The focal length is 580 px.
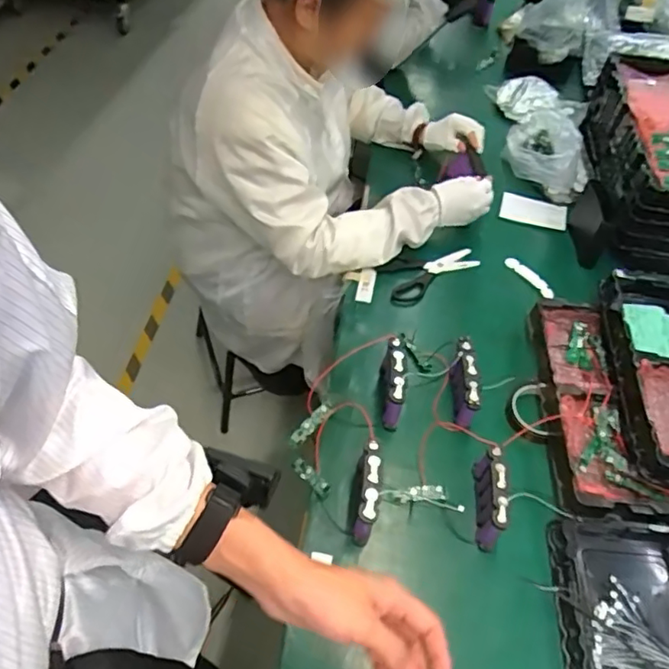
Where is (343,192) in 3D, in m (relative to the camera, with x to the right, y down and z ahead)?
(0.020, -0.319, 1.312)

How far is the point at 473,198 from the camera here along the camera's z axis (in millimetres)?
1053

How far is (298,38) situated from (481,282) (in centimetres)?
53.5

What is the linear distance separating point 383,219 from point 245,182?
256 millimetres

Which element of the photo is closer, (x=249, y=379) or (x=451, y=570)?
(x=451, y=570)

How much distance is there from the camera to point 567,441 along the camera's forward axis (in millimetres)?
855

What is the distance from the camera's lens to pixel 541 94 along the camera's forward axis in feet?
4.915

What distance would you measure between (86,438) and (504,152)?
118.9cm

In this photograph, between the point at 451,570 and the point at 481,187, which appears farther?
the point at 481,187

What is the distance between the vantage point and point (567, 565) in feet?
2.467

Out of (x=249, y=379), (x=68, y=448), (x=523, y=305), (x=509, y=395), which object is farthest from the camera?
(x=249, y=379)

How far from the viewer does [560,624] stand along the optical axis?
73.8 centimetres

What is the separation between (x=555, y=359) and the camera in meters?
0.939

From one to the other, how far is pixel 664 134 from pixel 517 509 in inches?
31.48

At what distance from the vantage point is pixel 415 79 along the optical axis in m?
1.625

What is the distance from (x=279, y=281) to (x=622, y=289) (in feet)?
2.187

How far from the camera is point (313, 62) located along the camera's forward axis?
1021 millimetres

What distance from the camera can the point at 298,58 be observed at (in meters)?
1.034

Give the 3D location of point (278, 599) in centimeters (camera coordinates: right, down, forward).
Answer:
(-4.3, 20.2, 44.4)

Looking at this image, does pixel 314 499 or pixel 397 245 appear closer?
pixel 314 499

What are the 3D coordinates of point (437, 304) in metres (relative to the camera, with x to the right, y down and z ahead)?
(0.184, -0.054, 1.042)

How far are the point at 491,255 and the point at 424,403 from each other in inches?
14.55

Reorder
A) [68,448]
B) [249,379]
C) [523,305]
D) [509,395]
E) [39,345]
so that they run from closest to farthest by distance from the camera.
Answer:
1. [39,345]
2. [68,448]
3. [509,395]
4. [523,305]
5. [249,379]
